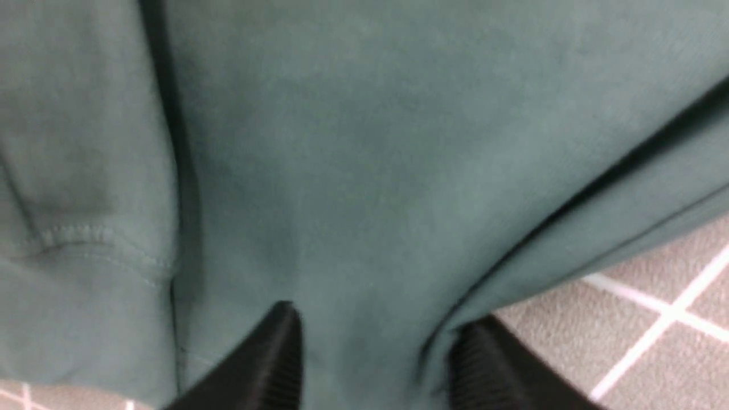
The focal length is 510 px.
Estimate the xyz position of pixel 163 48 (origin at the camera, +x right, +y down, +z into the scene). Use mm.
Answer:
(-45, -36, 114)

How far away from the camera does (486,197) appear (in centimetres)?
10.5

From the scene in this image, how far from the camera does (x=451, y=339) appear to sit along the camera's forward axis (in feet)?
0.390

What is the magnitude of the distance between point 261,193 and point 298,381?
0.046 metres

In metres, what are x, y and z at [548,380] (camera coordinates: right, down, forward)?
(0.029, 0.027, 0.083)

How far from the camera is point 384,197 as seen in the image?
0.117 meters

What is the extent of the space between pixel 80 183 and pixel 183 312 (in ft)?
0.153

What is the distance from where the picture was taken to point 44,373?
0.176m

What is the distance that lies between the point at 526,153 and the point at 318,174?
4.7 cm

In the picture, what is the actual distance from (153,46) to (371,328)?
0.275 feet

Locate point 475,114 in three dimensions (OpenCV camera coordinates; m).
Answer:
(0.022, -0.019, 0.103)

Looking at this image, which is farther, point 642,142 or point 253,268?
point 253,268

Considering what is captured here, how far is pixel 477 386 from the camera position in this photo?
0.096 m

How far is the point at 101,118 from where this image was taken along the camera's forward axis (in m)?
0.126

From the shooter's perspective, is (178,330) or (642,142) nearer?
(642,142)

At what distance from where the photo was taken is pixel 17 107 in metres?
0.128

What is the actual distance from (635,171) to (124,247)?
0.420 feet

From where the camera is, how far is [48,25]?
0.116 meters

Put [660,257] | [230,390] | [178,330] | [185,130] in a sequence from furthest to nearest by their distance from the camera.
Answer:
[178,330] > [185,130] > [660,257] > [230,390]

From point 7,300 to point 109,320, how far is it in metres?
0.035

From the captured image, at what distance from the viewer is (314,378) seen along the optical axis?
0.486 feet

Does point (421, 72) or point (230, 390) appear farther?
point (421, 72)

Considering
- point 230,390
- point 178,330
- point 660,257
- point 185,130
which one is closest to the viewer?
point 230,390
